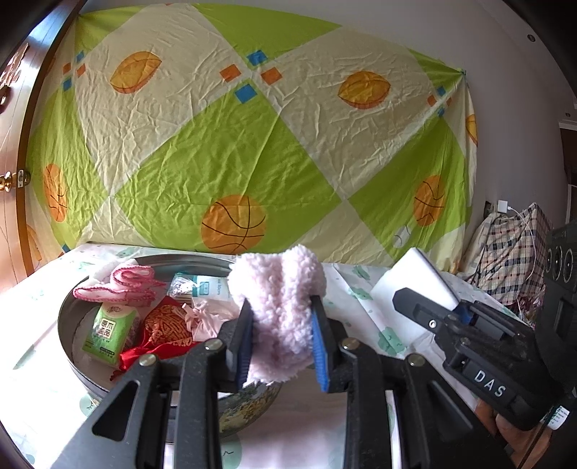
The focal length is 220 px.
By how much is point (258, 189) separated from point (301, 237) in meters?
0.158

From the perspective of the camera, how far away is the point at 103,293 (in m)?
0.172

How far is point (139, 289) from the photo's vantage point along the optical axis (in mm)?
199

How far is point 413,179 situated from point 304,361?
599 mm

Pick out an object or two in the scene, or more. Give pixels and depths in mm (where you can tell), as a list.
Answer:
- red embroidered pouch (164,330): 190 mm
- round metal basin (68,310)
- plaid bag (511,252)
- green tissue pack (108,330): 157 mm
- pale pink cloth (205,318): 205 mm
- fluffy pink cloth (277,288): 111 mm

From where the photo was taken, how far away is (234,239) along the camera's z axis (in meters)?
0.499

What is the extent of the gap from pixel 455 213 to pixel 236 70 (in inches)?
29.01

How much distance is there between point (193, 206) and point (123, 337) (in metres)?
0.340

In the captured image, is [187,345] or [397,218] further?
[397,218]

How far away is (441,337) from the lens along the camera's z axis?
101 mm

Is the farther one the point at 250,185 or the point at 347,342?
the point at 250,185

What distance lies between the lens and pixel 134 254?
44.5cm

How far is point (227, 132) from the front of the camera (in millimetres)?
405

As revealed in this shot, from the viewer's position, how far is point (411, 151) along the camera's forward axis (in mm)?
479

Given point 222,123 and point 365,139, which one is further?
point 365,139

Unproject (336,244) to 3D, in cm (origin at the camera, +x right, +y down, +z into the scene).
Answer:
(14.0, -0.6, 55.9)

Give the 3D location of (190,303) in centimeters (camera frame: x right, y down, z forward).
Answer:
(-11.6, 7.2, 25.7)

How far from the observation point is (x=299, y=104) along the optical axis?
406mm
